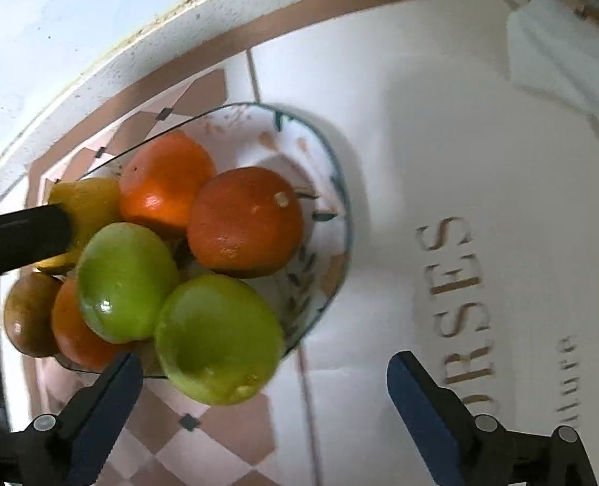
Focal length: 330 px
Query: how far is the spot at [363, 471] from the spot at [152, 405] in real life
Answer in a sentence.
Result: Between the spot at [152, 405] and the spot at [363, 471], the distance is 5.8in.
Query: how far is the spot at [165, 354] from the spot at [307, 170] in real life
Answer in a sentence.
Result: Between the spot at [307, 170] and the spot at [165, 354], the distance is 4.4in.
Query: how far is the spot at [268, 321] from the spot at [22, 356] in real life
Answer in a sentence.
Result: Between the spot at [22, 356] and the spot at [268, 321], the distance is 13.7in.
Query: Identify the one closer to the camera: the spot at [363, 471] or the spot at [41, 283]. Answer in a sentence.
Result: Of the spot at [363, 471] and the spot at [41, 283], the one in front from the camera's view is the spot at [363, 471].
